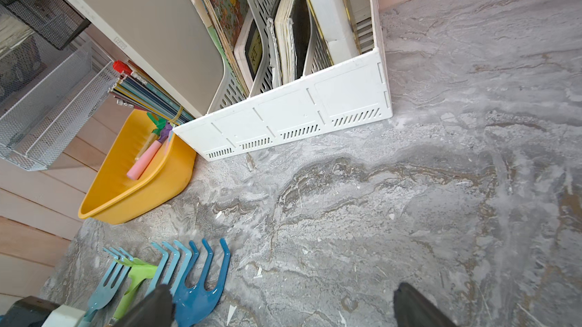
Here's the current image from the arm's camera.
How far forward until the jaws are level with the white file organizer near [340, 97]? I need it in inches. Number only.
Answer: 8.9
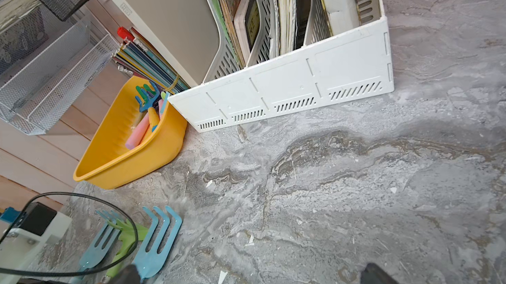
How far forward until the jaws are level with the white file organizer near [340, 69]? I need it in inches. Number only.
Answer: 8.9
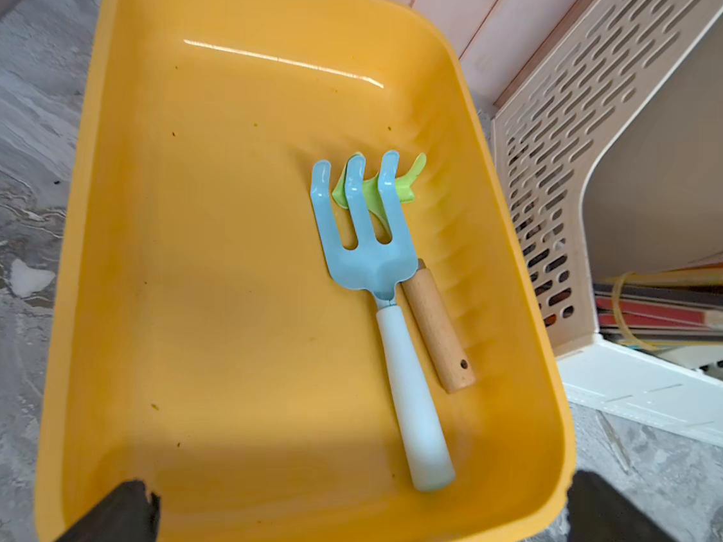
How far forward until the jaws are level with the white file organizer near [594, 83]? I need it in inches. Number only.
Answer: 10.7
